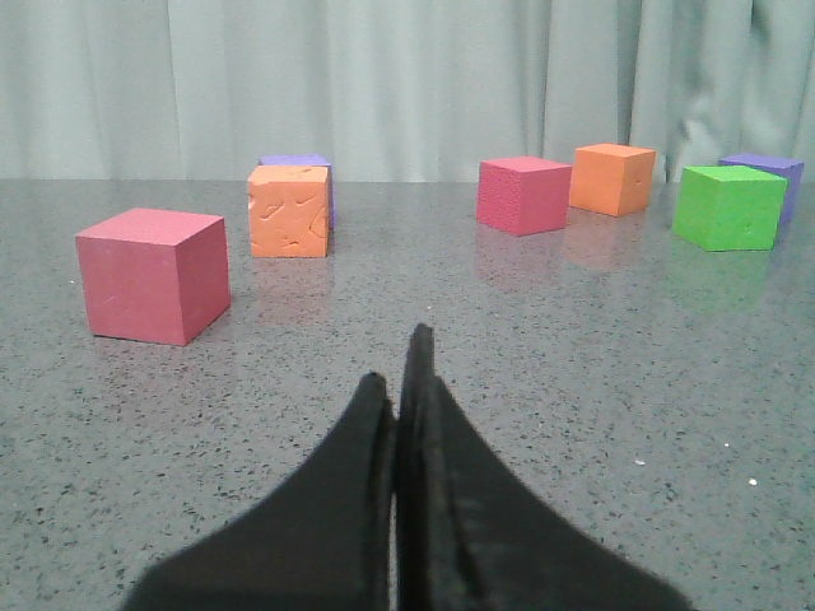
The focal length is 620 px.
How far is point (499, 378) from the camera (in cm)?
32.9
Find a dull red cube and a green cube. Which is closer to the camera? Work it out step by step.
Dull red cube: pixel (154, 266), depth ≈ 34.2 cm
Green cube: pixel (729, 209), depth ≈ 52.6 cm
Comparison: 34.2 < 52.6
Closer: dull red cube
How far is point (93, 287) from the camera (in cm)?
35.4
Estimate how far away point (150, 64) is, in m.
0.716
